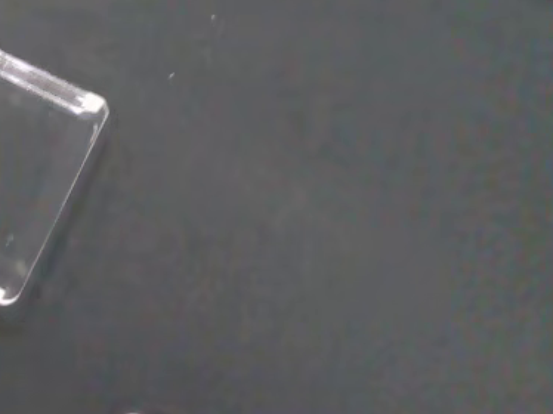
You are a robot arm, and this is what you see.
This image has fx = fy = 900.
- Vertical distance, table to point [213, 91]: 0.0 in
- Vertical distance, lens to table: 12.6 in
